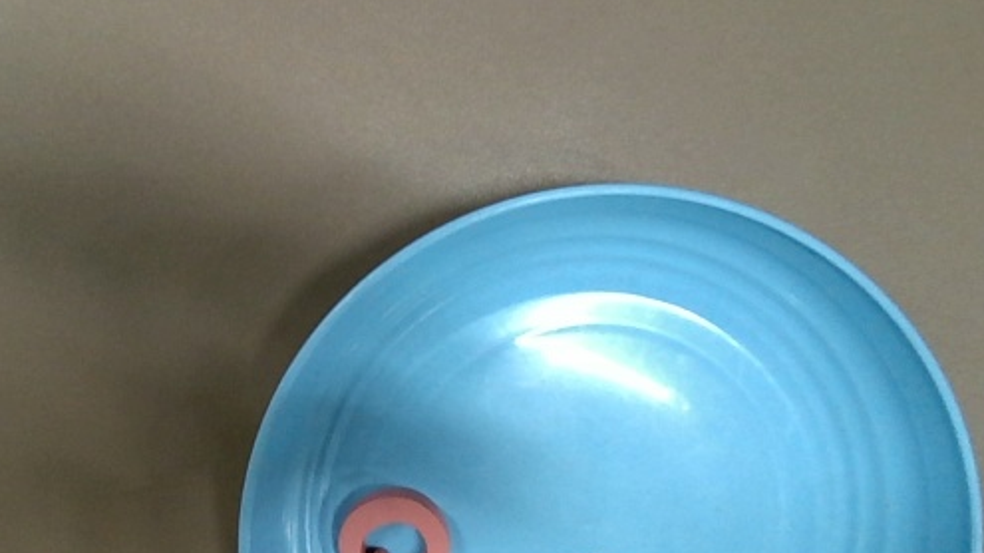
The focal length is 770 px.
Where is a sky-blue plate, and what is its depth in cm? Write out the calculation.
Location: (780, 404)
Endpoints: (240, 512), (965, 427)
Size in the image = sqrt((965 - 240)^2 + (512 - 427)^2) = 730 px
Physical size: about 19.0 cm
Distance = focal length * physical size / size in the image = 770 * 19.0 / 730 = 20.0 cm
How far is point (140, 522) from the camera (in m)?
0.228
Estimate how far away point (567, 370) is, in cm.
22.1
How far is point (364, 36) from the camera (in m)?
0.216
